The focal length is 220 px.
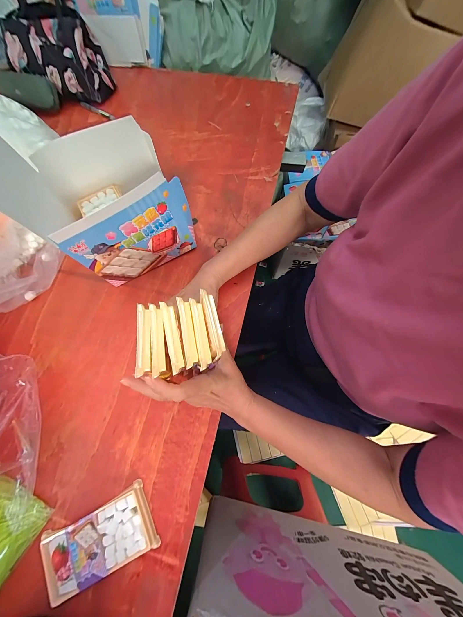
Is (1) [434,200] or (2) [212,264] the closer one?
(1) [434,200]

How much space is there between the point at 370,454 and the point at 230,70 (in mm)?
918

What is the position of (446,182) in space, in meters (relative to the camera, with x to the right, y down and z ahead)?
(0.165, -0.097, 0.165)

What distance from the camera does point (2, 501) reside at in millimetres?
288

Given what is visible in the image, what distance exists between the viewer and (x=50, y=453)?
12.41 inches

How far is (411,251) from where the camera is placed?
19.4 cm

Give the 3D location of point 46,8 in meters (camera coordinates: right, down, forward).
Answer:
(-0.382, -0.619, 0.445)

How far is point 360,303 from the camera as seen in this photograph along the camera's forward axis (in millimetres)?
244

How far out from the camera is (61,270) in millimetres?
405

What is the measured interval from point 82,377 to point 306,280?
0.447 m

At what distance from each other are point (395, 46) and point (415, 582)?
1271 mm

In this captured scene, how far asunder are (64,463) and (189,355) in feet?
0.911

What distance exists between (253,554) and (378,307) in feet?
1.524

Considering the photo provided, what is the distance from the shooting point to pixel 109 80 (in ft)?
1.711

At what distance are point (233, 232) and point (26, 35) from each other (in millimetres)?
623

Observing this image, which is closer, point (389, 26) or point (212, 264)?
point (212, 264)

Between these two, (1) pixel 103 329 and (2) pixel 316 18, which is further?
(2) pixel 316 18

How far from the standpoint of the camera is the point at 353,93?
2.369 feet

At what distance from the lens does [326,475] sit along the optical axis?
0.265m

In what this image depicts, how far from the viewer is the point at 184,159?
47.8cm

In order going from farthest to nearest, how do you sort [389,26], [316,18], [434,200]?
[316,18] > [389,26] > [434,200]

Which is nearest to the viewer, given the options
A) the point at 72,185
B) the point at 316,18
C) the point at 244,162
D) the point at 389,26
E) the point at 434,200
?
the point at 434,200

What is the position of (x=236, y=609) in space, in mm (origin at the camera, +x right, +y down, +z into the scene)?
(6, 392, 281)
